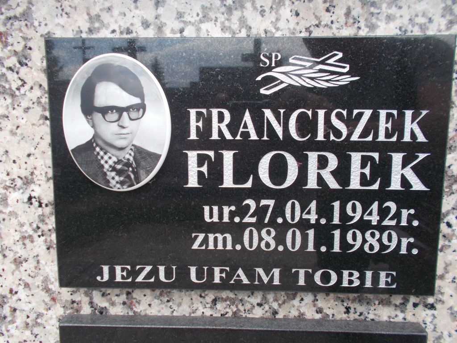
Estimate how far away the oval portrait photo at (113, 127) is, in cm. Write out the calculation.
Edge pixels: (115, 53), (115, 191)
Physical size ≈ 10.3 cm
Size in the image = 191 - 53 = 138 px
Focal length ≈ 340 px
Depth = focal length * physical size / size in the image = 340 * 10.3 / 138 = 25.4 cm
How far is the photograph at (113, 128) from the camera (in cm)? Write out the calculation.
Edge pixels: (116, 53), (117, 191)
Physical size ≈ 10.3 cm
Size in the image = sqrt((117 - 116)^2 + (191 - 53)^2) = 138 px
Depth = focal length * physical size / size in the image = 340 * 10.3 / 138 = 25.4 cm
